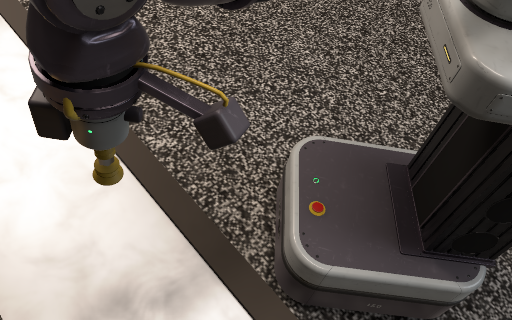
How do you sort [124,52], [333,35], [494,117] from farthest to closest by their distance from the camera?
[333,35], [494,117], [124,52]

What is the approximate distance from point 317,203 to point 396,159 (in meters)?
0.35

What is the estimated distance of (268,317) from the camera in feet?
1.53

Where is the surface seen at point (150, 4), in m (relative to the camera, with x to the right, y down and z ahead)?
(-0.506, -0.746, 2.126)

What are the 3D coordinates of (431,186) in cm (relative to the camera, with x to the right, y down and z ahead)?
(47.9, 7.2, 120.9)

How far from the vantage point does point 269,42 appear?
2097 mm

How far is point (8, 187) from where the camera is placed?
517mm

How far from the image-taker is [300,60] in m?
2.05

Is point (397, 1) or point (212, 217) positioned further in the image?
point (397, 1)

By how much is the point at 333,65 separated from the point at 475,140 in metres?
1.12

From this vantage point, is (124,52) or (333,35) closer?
(124,52)

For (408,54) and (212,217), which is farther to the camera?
(408,54)

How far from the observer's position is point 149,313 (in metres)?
0.46

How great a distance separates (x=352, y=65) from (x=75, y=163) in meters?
1.74

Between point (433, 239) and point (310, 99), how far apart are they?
904 mm

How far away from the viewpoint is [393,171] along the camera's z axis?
4.493 ft

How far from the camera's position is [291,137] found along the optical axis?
174.1 centimetres

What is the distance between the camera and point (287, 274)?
123.9cm

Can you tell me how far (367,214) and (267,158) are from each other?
50.6 cm

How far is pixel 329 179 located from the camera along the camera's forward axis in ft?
4.32

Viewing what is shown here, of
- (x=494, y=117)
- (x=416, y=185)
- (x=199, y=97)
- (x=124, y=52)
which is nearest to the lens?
(x=124, y=52)

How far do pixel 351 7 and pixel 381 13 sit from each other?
0.557 ft

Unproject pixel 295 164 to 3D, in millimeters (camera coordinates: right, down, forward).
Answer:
(119, 14, 1332)
